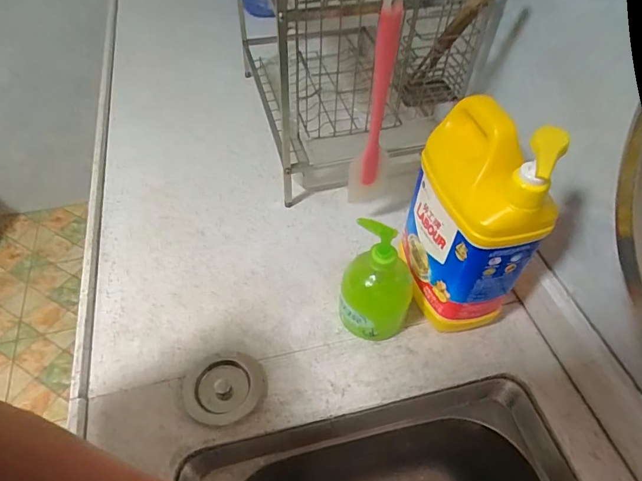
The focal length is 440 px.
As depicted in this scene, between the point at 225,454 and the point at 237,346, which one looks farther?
the point at 237,346

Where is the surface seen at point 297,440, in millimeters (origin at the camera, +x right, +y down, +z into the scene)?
(-27, 227, 498)

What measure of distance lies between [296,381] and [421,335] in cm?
16.5

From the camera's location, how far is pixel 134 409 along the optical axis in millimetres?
489

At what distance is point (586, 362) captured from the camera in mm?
504

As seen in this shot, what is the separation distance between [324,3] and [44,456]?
47.3 centimetres

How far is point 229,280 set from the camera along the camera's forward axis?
0.60 metres

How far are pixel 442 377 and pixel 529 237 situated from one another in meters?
0.20

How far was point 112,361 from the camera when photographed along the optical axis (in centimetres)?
52.1

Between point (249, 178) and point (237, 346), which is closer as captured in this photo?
point (237, 346)

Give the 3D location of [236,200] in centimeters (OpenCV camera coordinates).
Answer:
(-13.5, -6.4, 70.8)

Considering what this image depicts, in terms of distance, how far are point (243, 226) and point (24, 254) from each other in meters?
1.43

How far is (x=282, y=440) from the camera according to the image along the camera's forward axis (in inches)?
19.45

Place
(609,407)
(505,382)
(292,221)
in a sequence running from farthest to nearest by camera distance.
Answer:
(292,221), (505,382), (609,407)

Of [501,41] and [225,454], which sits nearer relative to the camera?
[225,454]

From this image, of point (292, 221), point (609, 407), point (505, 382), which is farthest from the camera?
point (292, 221)

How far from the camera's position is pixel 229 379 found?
0.50 metres

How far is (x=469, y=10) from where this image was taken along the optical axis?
476mm

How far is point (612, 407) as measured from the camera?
0.47 m

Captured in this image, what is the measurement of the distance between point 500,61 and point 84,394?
648 mm

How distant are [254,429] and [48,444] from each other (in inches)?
8.97

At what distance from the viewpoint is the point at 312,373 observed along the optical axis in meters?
0.52

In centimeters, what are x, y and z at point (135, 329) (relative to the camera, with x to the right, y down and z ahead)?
(-23.4, 11.3, 55.2)
